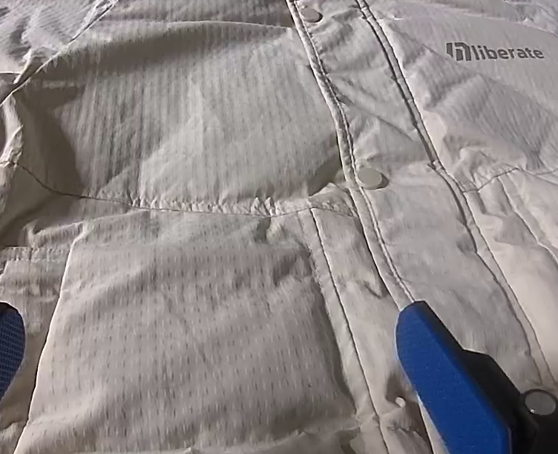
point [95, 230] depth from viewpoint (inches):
7.8
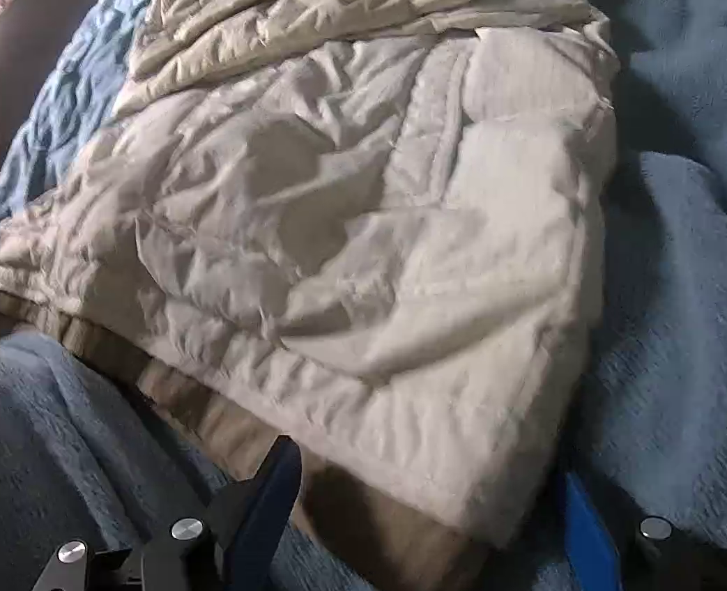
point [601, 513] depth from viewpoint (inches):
2.8
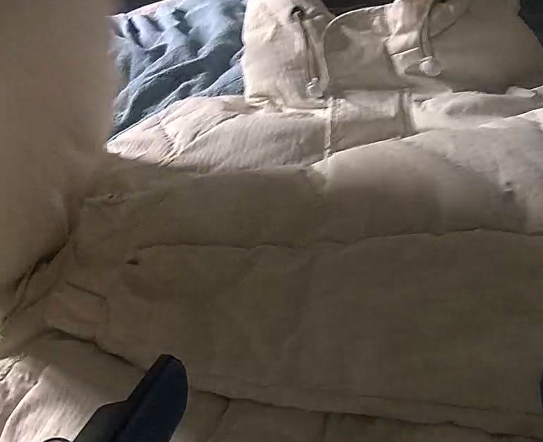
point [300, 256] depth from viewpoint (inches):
8.9
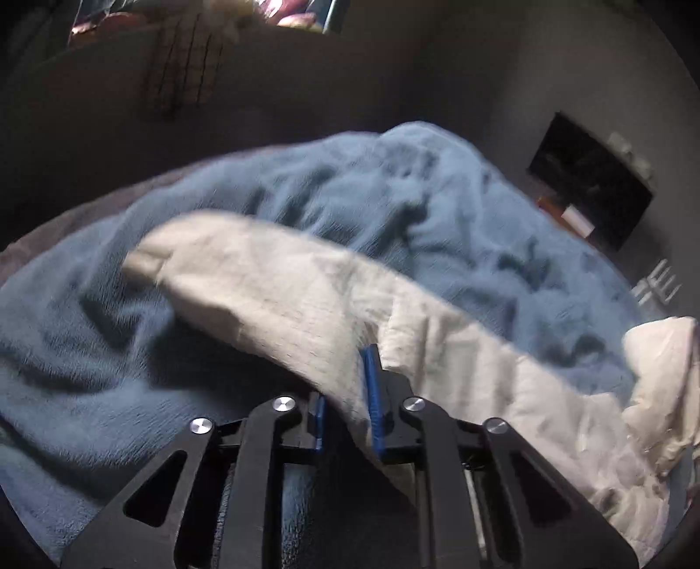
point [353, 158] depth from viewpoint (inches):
16.3
